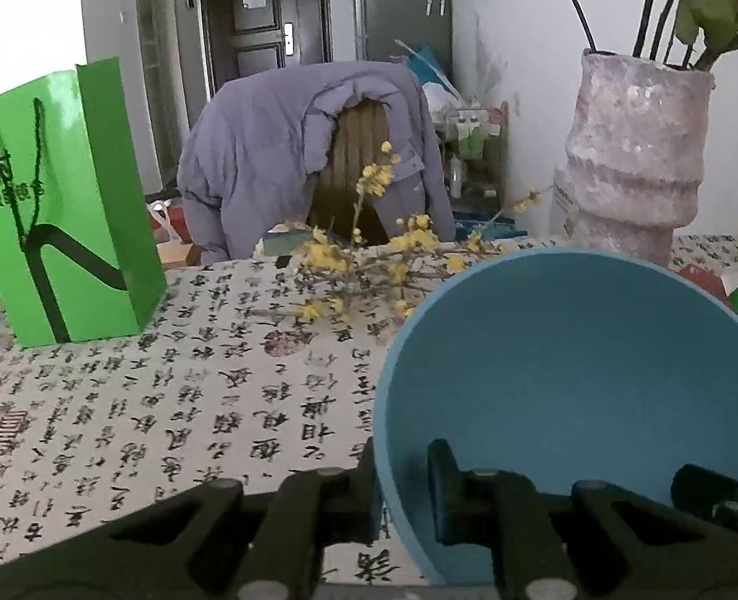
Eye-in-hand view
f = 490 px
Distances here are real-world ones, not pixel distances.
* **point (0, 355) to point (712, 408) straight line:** 65.4 centimeters
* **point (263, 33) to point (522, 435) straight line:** 483.8 centimeters
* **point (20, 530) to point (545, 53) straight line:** 171.2 centimeters
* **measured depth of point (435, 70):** 236.8 centimeters
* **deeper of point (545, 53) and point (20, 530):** point (545, 53)
